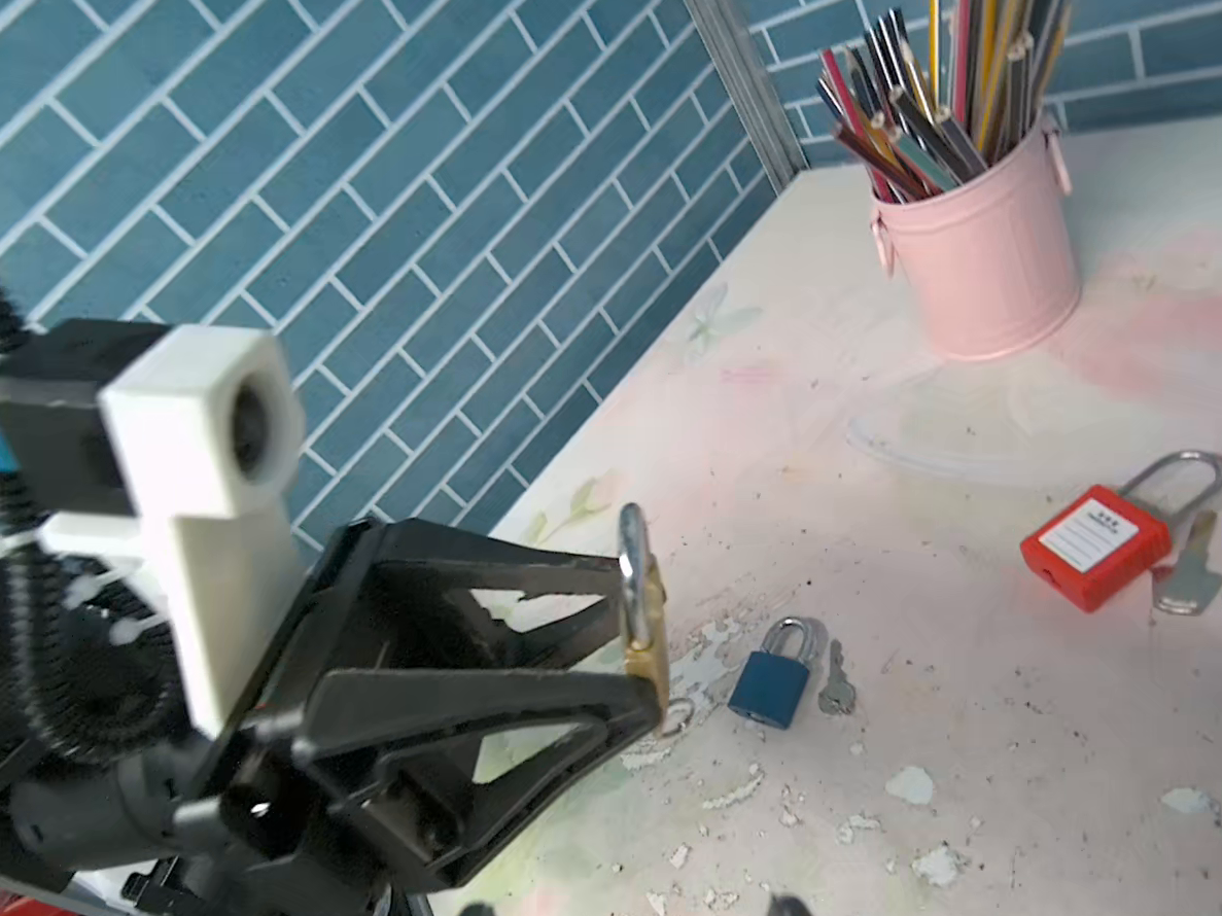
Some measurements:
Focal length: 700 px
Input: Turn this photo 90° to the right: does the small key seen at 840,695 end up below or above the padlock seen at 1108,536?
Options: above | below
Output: above
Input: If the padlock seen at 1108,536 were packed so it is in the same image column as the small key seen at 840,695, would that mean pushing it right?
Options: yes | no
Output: no
